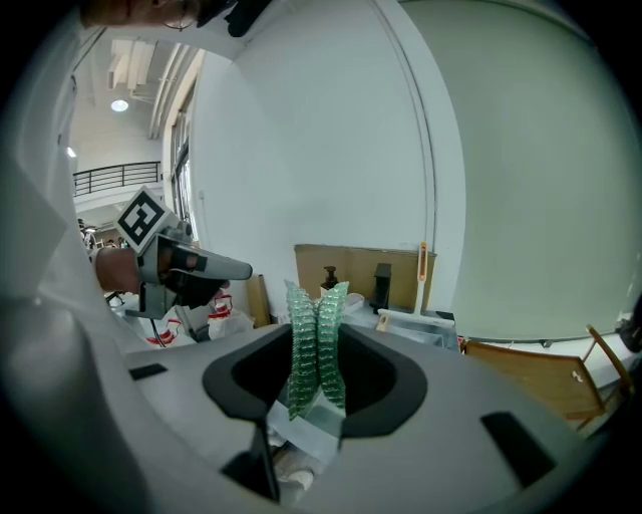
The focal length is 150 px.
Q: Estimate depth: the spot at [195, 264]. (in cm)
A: In this image, the depth of the spot at [195, 264] is roughly 15.9 cm.
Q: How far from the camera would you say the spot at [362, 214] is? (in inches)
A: The spot at [362, 214] has a depth from the camera of 21.8 in.
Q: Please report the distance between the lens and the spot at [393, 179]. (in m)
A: The spot at [393, 179] appears at a camera distance of 0.464 m.
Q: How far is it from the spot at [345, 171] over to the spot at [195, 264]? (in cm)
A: The estimated distance from the spot at [195, 264] to the spot at [345, 171] is 57.0 cm.
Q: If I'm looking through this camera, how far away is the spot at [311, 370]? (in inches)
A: The distance between the lens and the spot at [311, 370] is 3.6 in.
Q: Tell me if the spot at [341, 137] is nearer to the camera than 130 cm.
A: yes
